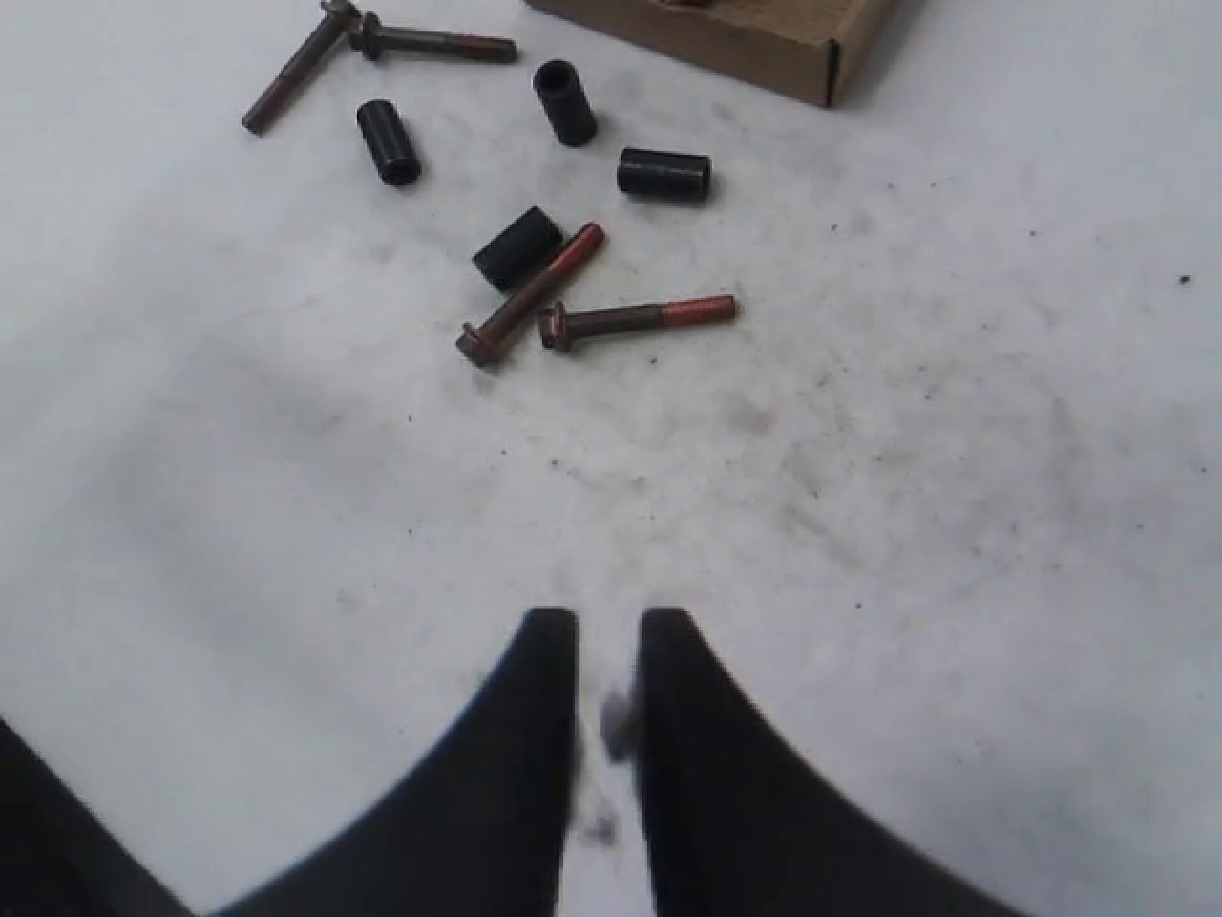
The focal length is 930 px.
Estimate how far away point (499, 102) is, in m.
0.404
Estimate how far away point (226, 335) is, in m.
0.395
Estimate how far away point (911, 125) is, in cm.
36.1
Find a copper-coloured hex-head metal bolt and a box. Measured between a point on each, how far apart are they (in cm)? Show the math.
Copper-coloured hex-head metal bolt: pixel (482, 344), depth ≈ 35.4 cm
Box: pixel (799, 48), depth ≈ 34.2 cm
Gap across the image ≈ 15.8 cm
Depth gap = 35.4 − 34.2 = 1.2 cm
Distance = √(gap across the image² + depth gap²) = √(15.8² + 1.2²) = 15.8 cm
